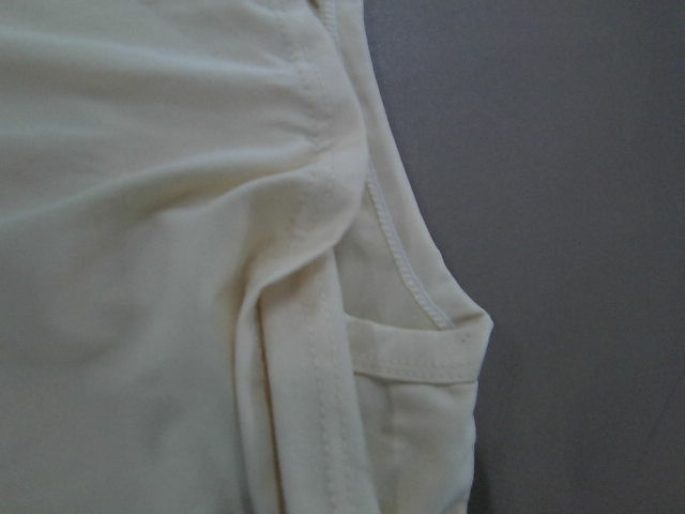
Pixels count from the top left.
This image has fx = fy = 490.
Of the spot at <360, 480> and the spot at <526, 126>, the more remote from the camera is the spot at <526, 126>.
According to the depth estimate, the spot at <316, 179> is 159 millimetres from the camera.
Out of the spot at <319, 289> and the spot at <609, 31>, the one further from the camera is the spot at <609, 31>.
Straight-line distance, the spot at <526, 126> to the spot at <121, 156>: 150 millimetres.
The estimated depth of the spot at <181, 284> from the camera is 150 millimetres.
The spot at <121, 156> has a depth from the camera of 160 millimetres.
